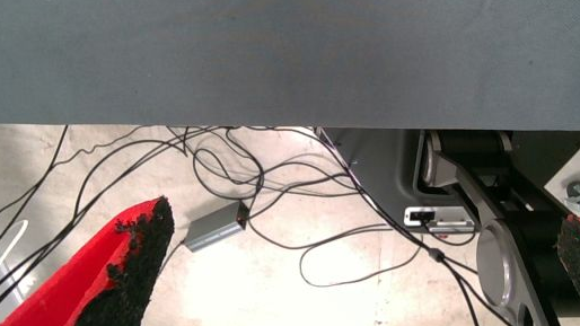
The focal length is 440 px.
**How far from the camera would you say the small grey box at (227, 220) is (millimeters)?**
roughly 1447 millimeters

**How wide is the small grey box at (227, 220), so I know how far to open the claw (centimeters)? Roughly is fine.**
roughly 9 centimeters

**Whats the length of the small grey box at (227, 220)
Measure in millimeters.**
roughly 241 millimeters

